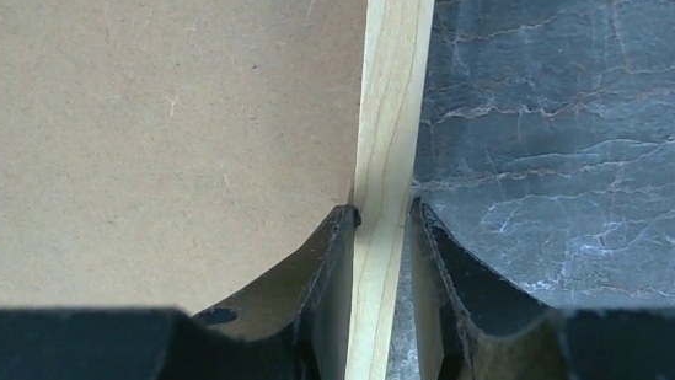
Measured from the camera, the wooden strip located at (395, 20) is 12.5 cm away.
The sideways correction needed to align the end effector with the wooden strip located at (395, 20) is 0.4 cm right.
